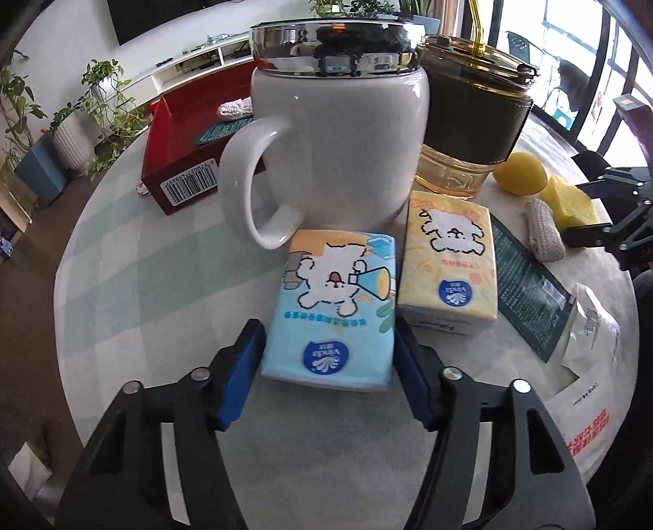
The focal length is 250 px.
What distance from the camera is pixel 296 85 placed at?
0.231 ft

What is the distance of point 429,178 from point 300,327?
128mm

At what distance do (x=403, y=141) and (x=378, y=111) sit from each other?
0.069ft

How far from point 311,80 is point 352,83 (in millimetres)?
14

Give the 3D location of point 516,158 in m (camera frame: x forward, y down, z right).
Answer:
(0.147, -0.082, 0.155)

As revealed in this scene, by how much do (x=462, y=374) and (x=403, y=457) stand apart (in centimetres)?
5.7

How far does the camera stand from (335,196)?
0.109 metres

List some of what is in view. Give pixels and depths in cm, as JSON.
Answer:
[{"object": "white mug", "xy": [343, 147], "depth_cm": 8.7}, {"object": "yellow tissue pack", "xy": [449, 265], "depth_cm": 11.0}, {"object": "blue tissue pack", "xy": [333, 310], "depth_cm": 10.3}]

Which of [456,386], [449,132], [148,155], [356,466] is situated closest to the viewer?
[456,386]

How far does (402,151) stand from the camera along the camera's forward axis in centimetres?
9.6

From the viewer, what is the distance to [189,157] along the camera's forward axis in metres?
0.144

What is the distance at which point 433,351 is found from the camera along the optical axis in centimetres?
8.7

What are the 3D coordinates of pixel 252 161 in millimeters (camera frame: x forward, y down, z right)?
(77, -33, -24)

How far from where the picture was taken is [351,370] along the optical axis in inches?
3.55

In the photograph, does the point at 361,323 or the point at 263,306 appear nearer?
the point at 361,323

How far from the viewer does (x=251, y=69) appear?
0.292 metres

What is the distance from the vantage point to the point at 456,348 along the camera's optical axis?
0.370 ft

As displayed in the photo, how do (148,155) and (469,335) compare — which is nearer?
(469,335)
